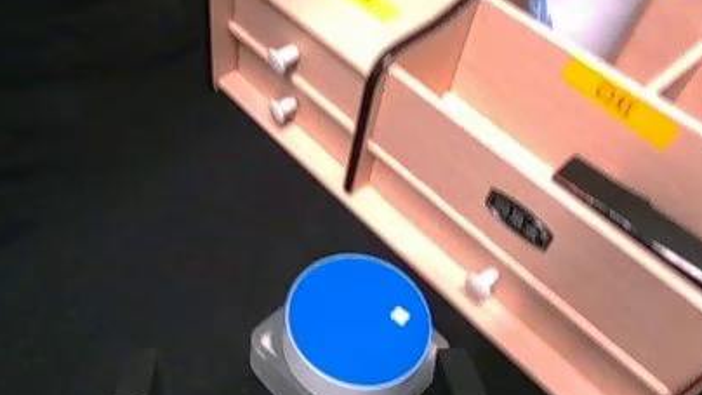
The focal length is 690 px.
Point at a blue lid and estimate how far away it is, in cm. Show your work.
Location: (357, 314)
Endpoints: (307, 269), (410, 373)
Span in the image = √((410 − 307)² + (373 − 269)²) = 146 px
True span ≈ 5.3 cm
Depth = focal length × true span ÷ span in the image = 690 × 5.3 ÷ 146 = 25.0 cm
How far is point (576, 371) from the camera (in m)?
0.289
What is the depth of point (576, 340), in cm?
27.9
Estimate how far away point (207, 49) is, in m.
0.389
